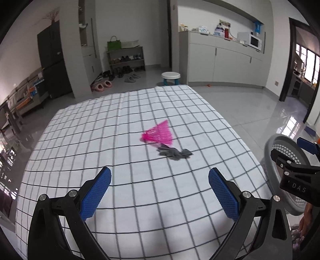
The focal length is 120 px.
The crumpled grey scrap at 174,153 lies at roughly 24.7 cm from the camera.
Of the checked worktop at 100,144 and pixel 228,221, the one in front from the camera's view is pixel 228,221.
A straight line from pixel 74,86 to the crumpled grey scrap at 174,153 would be 210.5 cm long.
